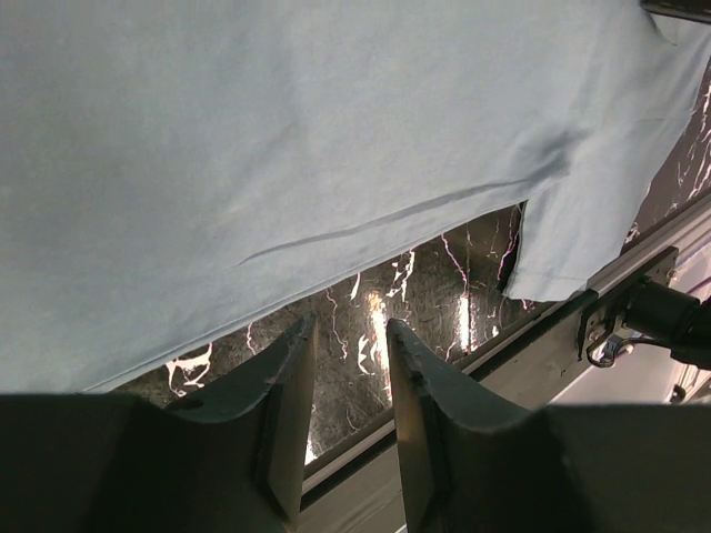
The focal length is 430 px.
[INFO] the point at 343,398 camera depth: 30.8 cm
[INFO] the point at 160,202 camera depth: 18.8 cm
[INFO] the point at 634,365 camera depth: 65.8 cm
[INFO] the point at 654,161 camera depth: 43.6 cm
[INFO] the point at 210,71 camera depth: 18.0 cm
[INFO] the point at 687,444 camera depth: 3.2 cm
